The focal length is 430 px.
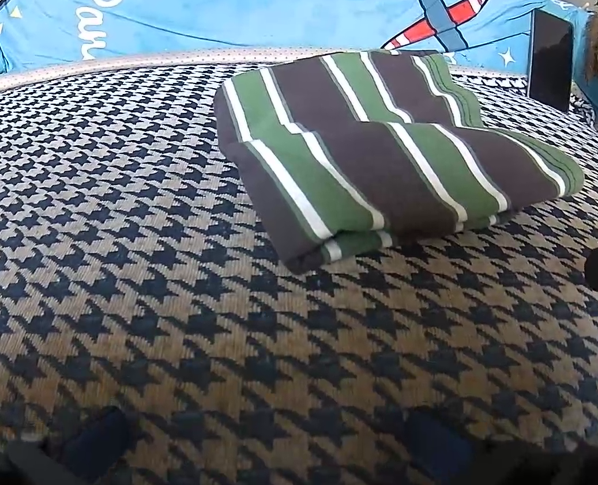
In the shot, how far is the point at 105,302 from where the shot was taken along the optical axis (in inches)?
6.91

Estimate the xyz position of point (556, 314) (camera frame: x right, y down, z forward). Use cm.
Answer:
(12.8, 3.0, 18.3)

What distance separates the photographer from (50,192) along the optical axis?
0.262 metres

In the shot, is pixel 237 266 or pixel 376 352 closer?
pixel 376 352

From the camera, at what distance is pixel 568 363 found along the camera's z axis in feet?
0.534

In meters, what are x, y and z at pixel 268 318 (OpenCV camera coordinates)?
(-0.012, 0.031, 0.174)

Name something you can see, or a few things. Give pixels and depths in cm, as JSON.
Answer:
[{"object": "striped garment", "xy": [384, 158], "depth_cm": 23.0}, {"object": "blue airplane blanket", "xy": [153, 2], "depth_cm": 49.7}, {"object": "houndstooth cover", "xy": [84, 261], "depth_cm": 19.7}]

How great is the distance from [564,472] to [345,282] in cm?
13.2

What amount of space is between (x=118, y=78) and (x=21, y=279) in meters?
0.353

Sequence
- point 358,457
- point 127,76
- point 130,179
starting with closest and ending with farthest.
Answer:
point 358,457 → point 130,179 → point 127,76

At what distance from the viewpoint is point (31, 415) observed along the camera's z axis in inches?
5.14

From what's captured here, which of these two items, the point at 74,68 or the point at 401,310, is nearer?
the point at 401,310

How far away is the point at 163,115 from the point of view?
0.360 m

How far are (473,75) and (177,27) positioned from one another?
40.9cm

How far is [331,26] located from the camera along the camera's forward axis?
0.536 meters

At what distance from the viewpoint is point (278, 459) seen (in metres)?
0.131

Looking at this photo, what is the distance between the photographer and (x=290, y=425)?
14.0 cm

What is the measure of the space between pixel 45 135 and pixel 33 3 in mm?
321
